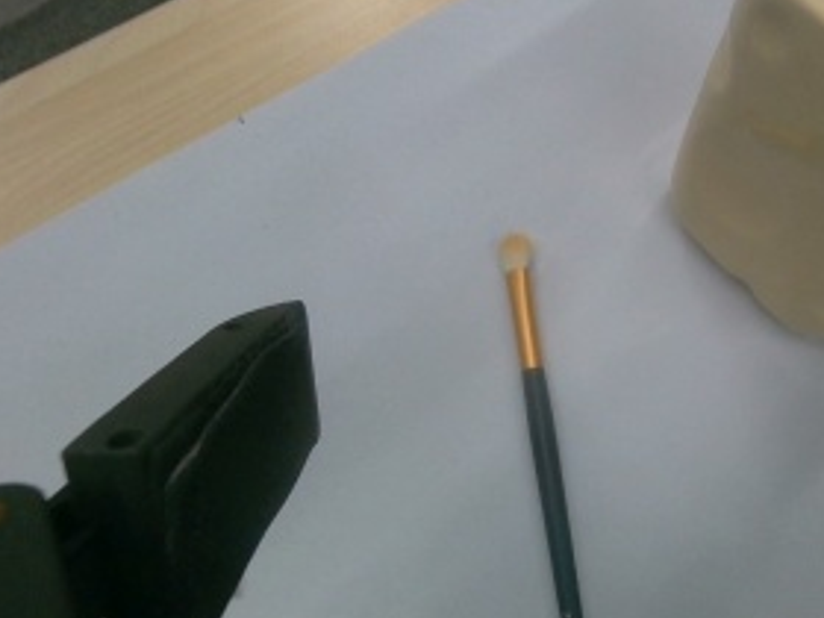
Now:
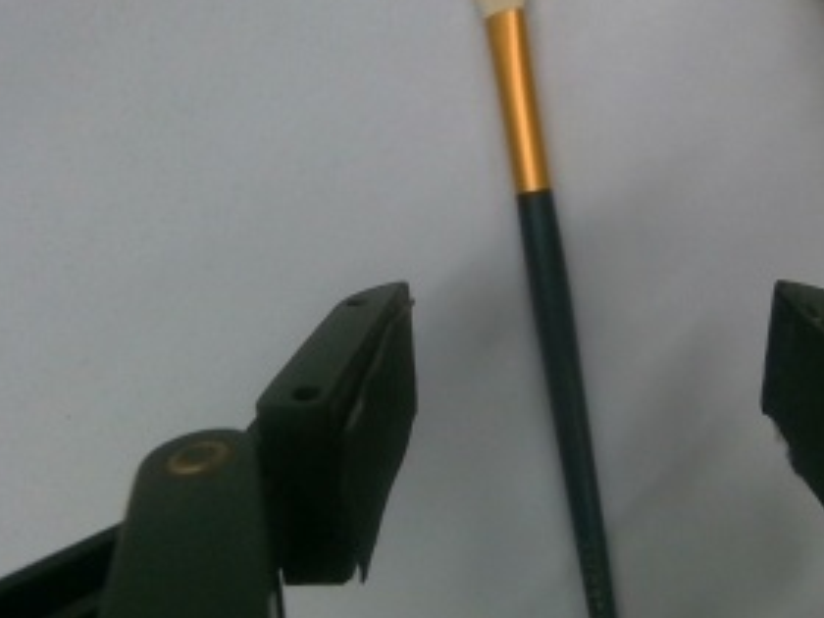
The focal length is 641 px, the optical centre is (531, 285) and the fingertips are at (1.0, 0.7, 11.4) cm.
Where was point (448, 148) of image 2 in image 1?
[480, 345]
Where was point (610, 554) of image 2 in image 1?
[584, 611]
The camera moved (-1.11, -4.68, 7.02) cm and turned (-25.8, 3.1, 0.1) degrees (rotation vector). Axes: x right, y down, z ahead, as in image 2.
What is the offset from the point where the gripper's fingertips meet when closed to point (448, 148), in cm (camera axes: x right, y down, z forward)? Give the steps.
Match in image 1: (480, 345)
Lens distortion: small
Without the rotation = (480, 345) rotated by (25.8, -3.1, -0.1) degrees = (440, 45)
Parallax in y = 45 − 148 = -103 px
Pixels from centre = 45 − 285 = -240 px
Depth = (focal length × move down − pixels from centre × move ahead) ÷ parallax = (641 × (-4.68) − (-240) × 7.02) ÷ (-103) = (-2999.88 − (-1684.8)) ÷ (-103) = -1315.08 ÷ (-103) = 12.8 cm
Right of the camera = (x − centre x) × depth ÷ focal length = (448 − 531) × 12.8 ÷ 641 = -1.7 cm
Down from the camera = (y − centre y) × depth ÷ focal length = (148 − 285) × 12.8 ÷ 641 = -2.7 cm
From the fingertips = (right, down, depth) − fingertips = (-1.7, -2.7, 12.8) − (1.0, 0.7, 11.4) = (-2.7, -3.4, 1.4) cm
If I closed now, would that point be between the fingertips? no
